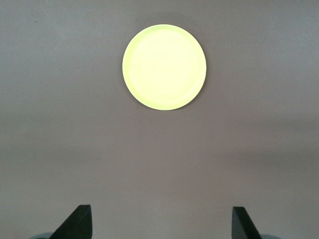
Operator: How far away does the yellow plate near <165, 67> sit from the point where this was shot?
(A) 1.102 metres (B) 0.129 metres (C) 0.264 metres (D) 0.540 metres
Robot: D
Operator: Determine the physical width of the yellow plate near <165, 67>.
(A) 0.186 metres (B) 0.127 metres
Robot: A
